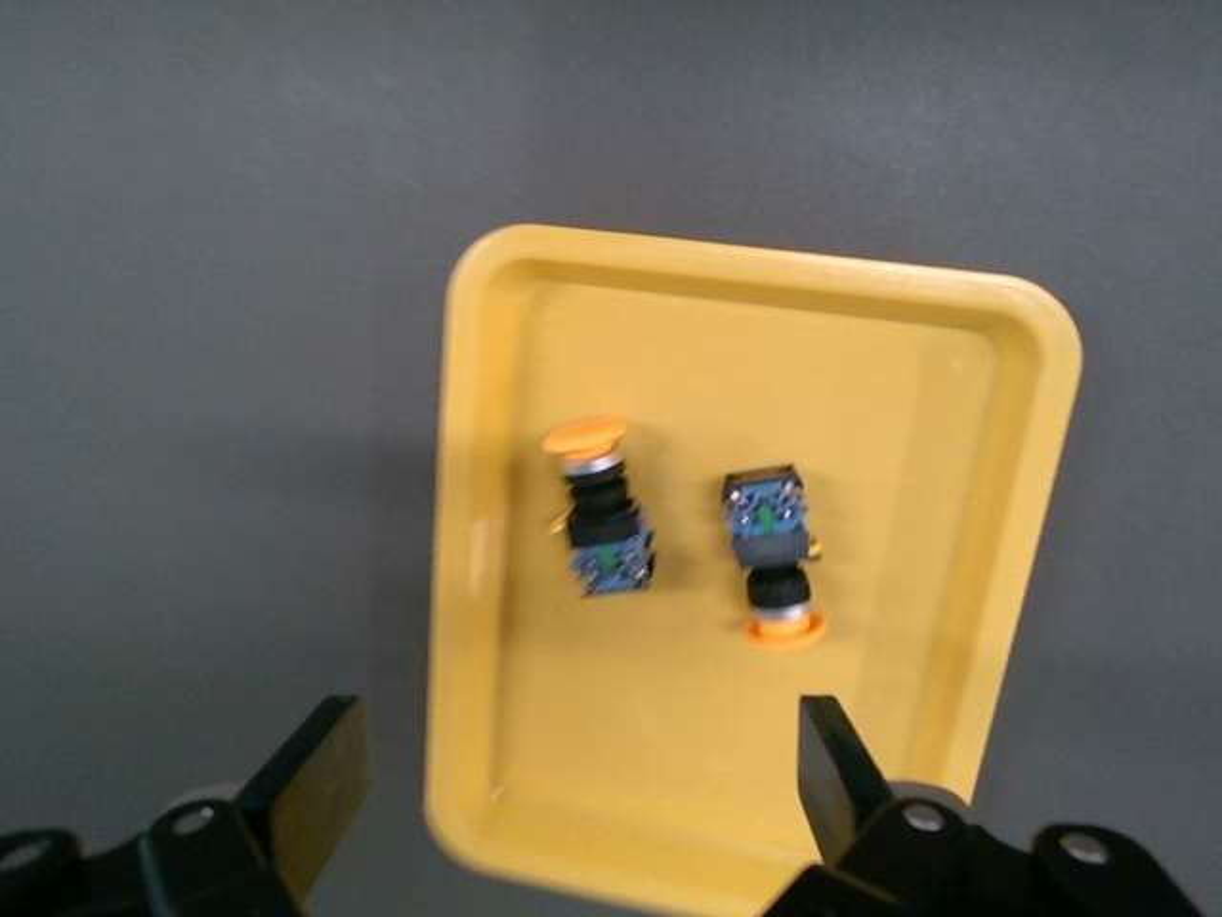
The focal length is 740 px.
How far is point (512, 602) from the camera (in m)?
0.388
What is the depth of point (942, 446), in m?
0.335
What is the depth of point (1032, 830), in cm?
36.9
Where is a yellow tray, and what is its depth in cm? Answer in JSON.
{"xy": [613, 734], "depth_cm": 39.6}
